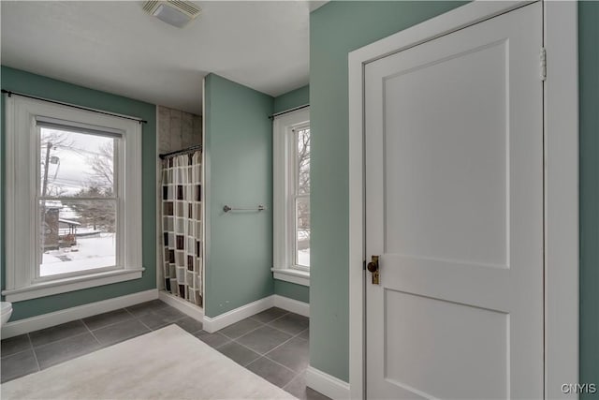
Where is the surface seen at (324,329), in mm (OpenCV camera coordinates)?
(158, 820, 1723)

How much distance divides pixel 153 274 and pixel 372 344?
117 inches

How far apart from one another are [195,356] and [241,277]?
2.83ft

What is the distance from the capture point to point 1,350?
221cm

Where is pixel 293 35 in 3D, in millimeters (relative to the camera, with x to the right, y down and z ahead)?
(-46, -1244, 2049)

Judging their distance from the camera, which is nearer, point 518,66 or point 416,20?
point 518,66

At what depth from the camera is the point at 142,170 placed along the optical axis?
334 centimetres

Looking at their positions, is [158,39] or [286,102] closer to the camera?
[158,39]

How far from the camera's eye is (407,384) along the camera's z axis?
1.39 meters

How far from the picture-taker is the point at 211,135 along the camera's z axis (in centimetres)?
260

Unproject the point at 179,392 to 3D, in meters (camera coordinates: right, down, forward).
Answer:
(-0.76, 1.22, 1.71)

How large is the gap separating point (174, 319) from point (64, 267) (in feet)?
4.20

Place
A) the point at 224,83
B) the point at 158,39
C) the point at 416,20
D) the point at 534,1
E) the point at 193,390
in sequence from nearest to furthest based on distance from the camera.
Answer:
the point at 534,1 → the point at 416,20 → the point at 193,390 → the point at 158,39 → the point at 224,83

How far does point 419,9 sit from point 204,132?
2.02m

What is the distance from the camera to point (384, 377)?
1.46 metres

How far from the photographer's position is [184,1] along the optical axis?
166 centimetres

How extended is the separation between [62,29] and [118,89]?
109 cm

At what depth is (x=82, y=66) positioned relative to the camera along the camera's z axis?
2.48m

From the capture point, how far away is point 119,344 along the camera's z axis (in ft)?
7.53

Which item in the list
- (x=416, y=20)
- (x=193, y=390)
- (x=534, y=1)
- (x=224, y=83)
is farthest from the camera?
(x=224, y=83)

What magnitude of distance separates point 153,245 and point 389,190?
124 inches

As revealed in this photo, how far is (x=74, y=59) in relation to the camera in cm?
235

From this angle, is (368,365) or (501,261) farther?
(368,365)
